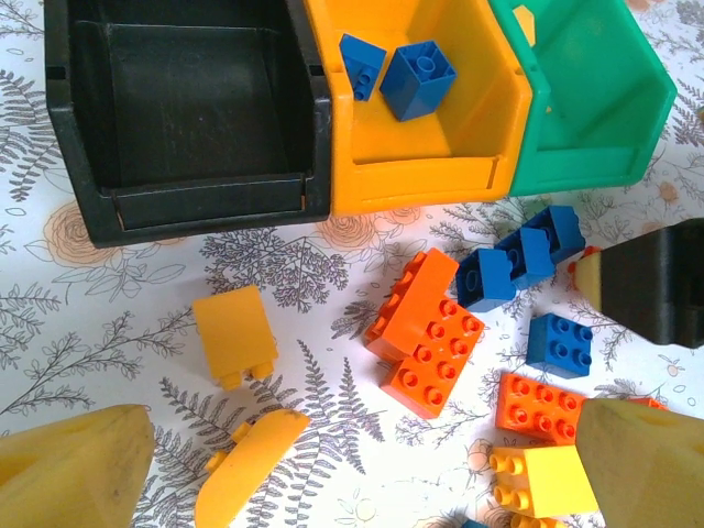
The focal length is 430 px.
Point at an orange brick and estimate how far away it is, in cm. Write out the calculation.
Position in the image: (421, 380)
Opposite edges: (407, 406), (459, 306)
Size in pixels = sqrt((459 - 407)**2 + (406 - 306)**2) = 113 px
Actual size ~ 6.3 cm
Distance = focal length * actual size / size in pixels = 430 * 6.3 / 113 = 24.0 cm
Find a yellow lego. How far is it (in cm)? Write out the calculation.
Position in the image: (231, 319)
Opposite edges: (224, 294), (247, 371)
Size in pixels = sqrt((247 - 224)**2 + (371 - 294)**2) = 80 px
Actual size ~ 3.9 cm
Distance = focal length * actual size / size in pixels = 430 * 3.9 / 80 = 21.0 cm
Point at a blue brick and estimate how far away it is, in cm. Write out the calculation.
Position in the image: (419, 79)
Opposite edges: (386, 100), (447, 59)
Size in pixels = sqrt((447 - 386)**2 + (100 - 59)**2) = 73 px
Actual size ~ 4.9 cm
Distance = focal length * actual size / size in pixels = 430 * 4.9 / 73 = 28.9 cm
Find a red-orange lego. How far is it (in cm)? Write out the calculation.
Position in the image: (536, 409)
Opposite edges: (530, 435), (545, 384)
Size in pixels = sqrt((545 - 530)**2 + (435 - 384)**2) = 53 px
Actual size ~ 3.1 cm
Distance = focal length * actual size / size in pixels = 430 * 3.1 / 53 = 25.2 cm
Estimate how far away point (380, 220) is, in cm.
28.2
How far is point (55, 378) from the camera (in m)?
0.204
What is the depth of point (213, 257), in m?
0.245
